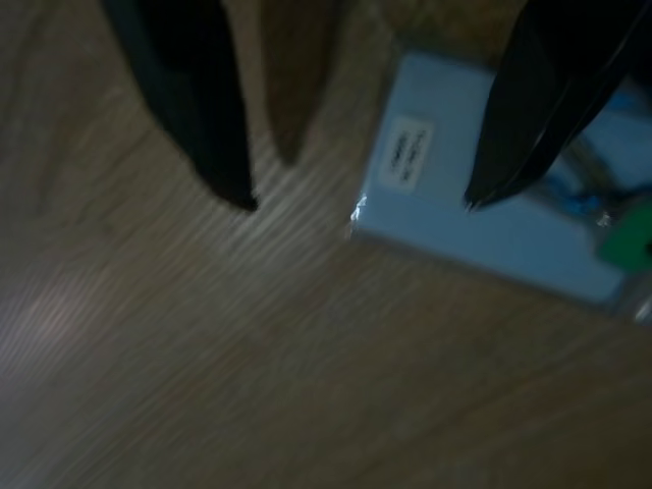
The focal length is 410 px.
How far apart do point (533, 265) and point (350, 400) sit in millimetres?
90

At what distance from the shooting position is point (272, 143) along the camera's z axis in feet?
0.41

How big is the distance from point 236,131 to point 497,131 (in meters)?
0.06

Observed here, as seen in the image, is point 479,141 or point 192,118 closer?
point 192,118

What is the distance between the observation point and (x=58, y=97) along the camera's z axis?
13.3 cm

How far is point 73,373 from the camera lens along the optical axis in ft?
0.66

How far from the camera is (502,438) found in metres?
0.16

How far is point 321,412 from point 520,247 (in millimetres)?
106

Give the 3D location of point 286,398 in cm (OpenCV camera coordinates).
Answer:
(-1.7, 6.3, 17.6)

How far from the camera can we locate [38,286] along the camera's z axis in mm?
177

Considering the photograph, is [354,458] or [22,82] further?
[354,458]

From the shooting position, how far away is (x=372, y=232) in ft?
0.43

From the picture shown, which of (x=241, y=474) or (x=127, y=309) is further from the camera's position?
(x=241, y=474)

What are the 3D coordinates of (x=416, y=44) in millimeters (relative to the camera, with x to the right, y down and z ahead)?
(23, -54, 105)

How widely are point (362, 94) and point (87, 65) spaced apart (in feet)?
0.28

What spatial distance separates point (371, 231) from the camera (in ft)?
0.43

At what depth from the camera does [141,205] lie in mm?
145

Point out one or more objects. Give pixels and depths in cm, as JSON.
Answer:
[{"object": "bag", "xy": [490, 223], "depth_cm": 12.1}]
